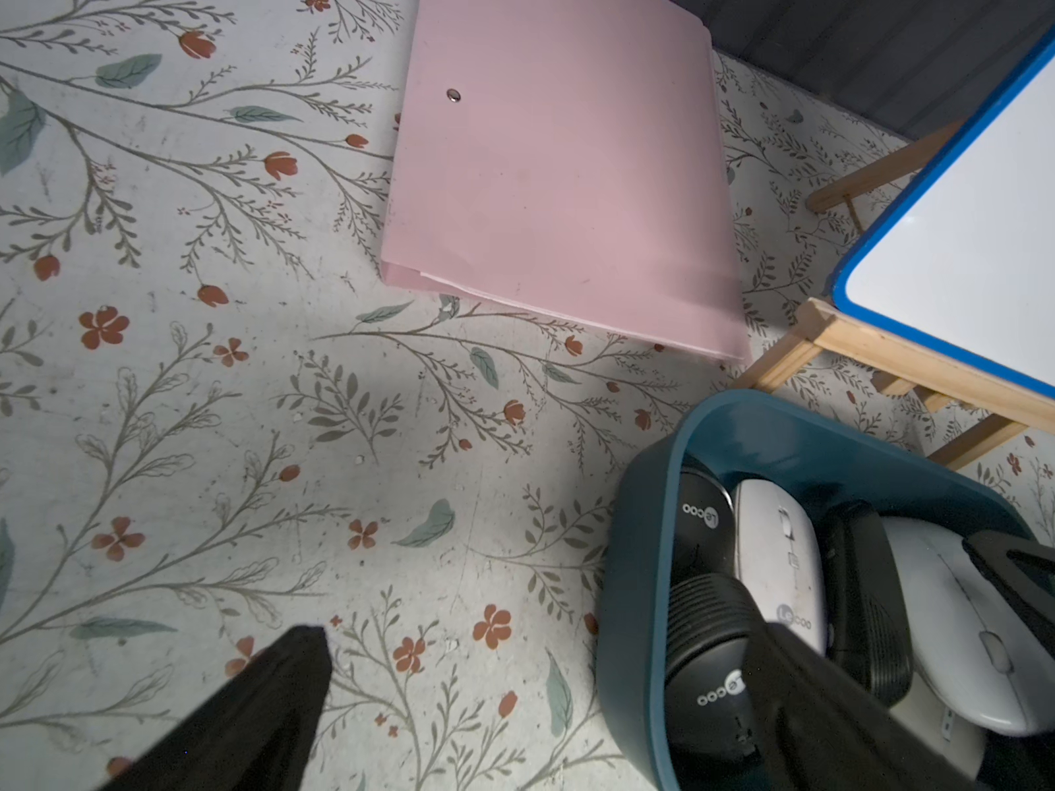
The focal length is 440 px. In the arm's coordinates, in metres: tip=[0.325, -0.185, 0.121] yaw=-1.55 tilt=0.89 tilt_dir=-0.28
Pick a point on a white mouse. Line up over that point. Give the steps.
White mouse: at (986, 666)
Going straight down, the gripper lands at: (444, 612)
Error right in the picture ≈ 0.235 m
Error up in the picture ≈ -0.023 m
Picture right, in the arm's axes = (cos(yaw), sin(yaw)) = (cos(-1.55), sin(-1.55)) = (0.021, -1.000)
Picture up, in the arm's axes = (-sin(yaw), cos(yaw)) = (1.000, 0.021)
Move = error right × picture right + error up × picture up = 0.235 × (0.021, -1.000) + (-0.023) × (1.000, 0.021) = (-0.018, -0.235) m
Goal = tip + move = (0.325, -0.185) + (-0.018, -0.235) = (0.307, -0.420) m
Distance to move = √((-0.018)² + (-0.235)²) = 0.236 m
Already lined up (within 0.02 m)? 0.236 ≥ 0.02, so no
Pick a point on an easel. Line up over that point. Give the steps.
Easel: at (916, 369)
Going straight down, the gripper lands at: (444, 612)
Error right in the picture ≈ 0.205 m
Error up in the picture ≈ 0.100 m
Picture right, in the arm's axes = (cos(yaw), sin(yaw)) = (cos(-1.55), sin(-1.55)) = (0.021, -1.000)
Picture up, in the arm's axes = (-sin(yaw), cos(yaw)) = (1.000, 0.021)
Move = error right × picture right + error up × picture up = 0.205 × (0.021, -1.000) + 0.100 × (1.000, 0.021) = (0.104, -0.203) m
Goal = tip + move = (0.325, -0.185) + (0.104, -0.203) = (0.429, -0.388) m
Distance to move = √(0.104² + (-0.203)²) = 0.228 m
Already lined up (within 0.02 m)? 0.228 ≥ 0.02, so no
